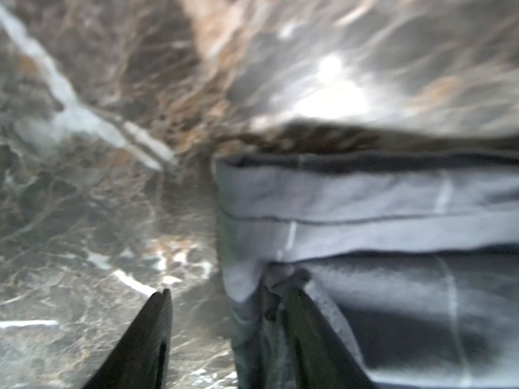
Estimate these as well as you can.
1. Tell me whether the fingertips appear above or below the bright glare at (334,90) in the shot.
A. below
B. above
A. below
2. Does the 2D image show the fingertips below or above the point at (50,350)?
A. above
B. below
A. above
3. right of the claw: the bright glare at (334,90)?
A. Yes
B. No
A. Yes
